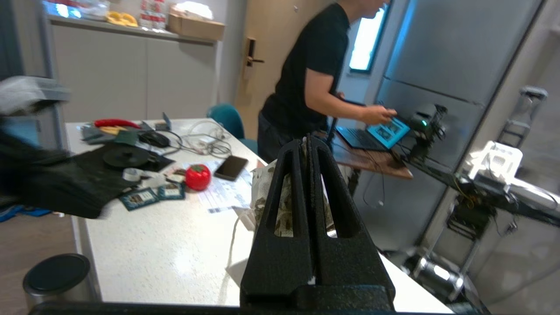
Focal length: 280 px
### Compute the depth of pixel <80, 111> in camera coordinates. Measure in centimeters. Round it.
192 centimeters

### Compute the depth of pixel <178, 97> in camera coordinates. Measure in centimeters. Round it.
228 centimeters

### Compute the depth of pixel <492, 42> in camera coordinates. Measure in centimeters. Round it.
137 centimeters

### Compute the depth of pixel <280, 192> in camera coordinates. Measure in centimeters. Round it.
10 centimeters

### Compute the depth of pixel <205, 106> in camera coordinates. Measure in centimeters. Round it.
246 centimeters

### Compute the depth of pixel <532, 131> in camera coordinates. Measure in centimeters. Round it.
169 centimeters

